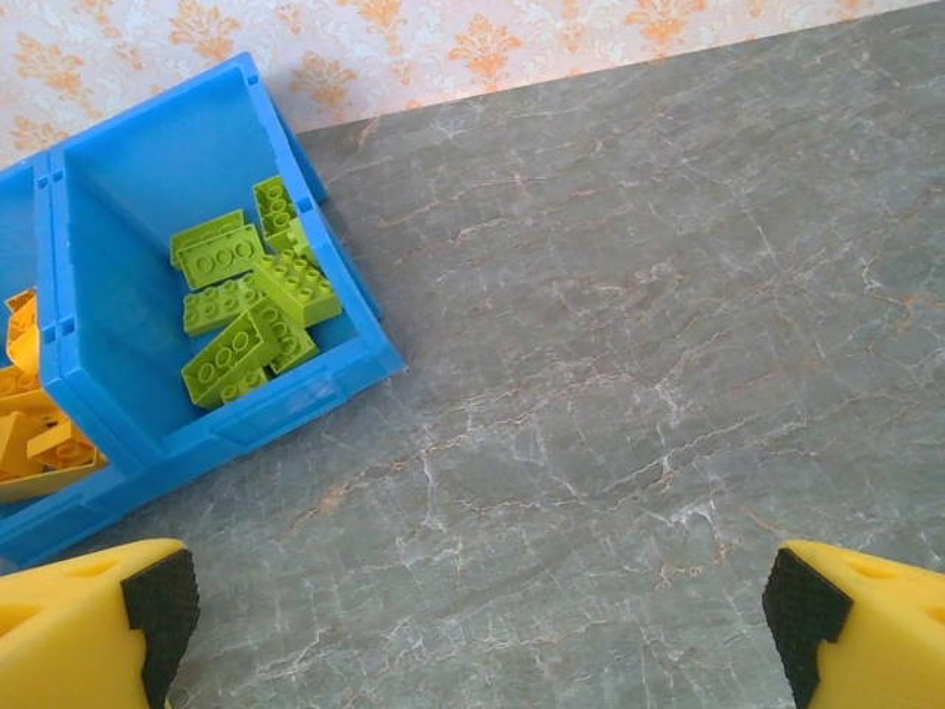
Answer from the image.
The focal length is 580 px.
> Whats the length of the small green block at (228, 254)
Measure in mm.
65 millimetres
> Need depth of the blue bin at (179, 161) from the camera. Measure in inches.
16.8 inches
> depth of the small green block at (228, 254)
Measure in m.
0.441 metres
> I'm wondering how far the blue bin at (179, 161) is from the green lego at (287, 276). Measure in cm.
12.9 centimetres
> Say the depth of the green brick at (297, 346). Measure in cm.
38.9 centimetres
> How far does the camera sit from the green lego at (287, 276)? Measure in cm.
40.1 centimetres
